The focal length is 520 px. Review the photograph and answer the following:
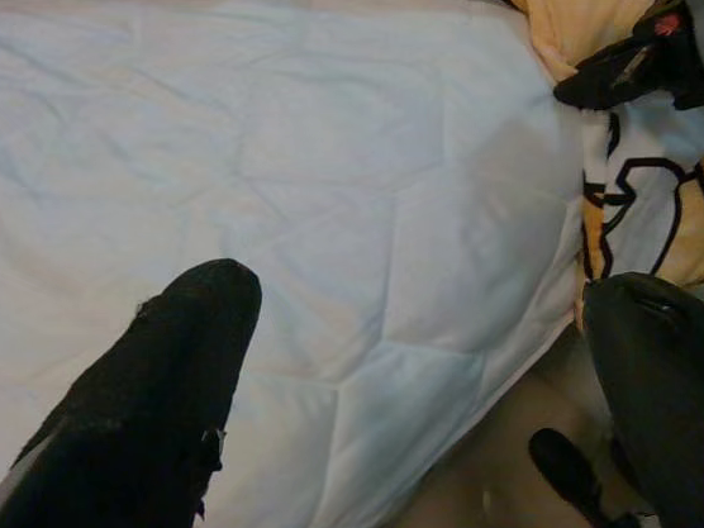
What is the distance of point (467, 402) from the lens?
332 millimetres

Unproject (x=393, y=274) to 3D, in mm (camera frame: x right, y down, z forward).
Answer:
(24, 6, 295)

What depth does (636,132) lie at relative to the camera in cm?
31.8

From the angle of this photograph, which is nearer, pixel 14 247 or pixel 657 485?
pixel 657 485

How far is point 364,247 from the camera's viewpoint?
0.970 ft

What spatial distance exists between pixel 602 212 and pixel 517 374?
128mm

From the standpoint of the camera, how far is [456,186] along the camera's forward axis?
1.012ft

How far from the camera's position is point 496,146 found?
0.315 metres

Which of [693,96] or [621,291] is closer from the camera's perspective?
[621,291]

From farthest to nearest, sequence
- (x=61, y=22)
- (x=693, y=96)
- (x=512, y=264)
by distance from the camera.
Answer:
(x=61, y=22), (x=512, y=264), (x=693, y=96)

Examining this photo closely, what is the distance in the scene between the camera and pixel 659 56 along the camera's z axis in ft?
0.860

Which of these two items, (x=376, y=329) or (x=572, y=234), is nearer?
(x=376, y=329)

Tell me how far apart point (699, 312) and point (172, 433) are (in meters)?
0.077

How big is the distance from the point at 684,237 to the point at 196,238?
352 mm

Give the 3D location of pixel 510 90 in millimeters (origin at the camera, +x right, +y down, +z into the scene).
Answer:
(102, -111, 323)

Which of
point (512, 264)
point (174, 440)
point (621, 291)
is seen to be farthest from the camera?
point (512, 264)

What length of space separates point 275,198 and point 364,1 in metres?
0.165

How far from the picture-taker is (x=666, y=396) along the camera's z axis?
0.073 metres

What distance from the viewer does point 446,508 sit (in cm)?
82.1

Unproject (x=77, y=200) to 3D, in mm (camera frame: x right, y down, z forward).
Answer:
(-161, -37, 310)

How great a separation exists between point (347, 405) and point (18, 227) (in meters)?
0.215

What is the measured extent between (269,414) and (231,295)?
7.76 inches

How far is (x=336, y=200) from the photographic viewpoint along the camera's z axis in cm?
30.3
